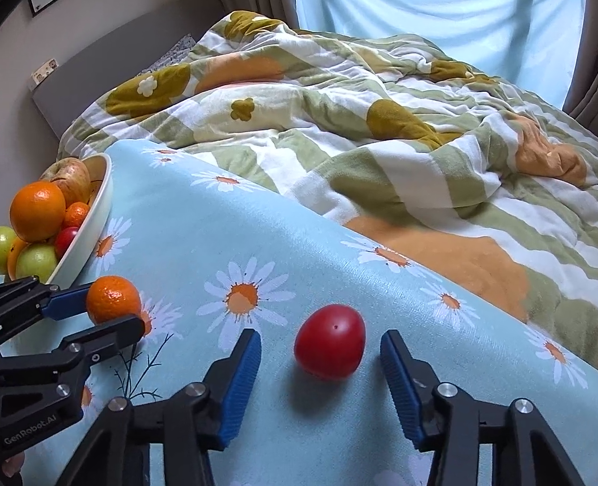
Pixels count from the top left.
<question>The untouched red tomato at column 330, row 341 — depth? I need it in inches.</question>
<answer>4.1 inches</answer>
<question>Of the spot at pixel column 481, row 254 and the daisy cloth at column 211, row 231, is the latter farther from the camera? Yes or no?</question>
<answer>no</answer>
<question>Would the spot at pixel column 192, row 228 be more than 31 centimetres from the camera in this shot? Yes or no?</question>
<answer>no</answer>
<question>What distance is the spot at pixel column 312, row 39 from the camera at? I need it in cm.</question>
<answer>63.0 centimetres</answer>
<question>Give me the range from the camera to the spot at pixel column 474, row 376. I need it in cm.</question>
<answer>10.2 centimetres</answer>
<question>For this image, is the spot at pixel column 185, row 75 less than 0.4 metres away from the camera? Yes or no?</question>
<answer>no</answer>
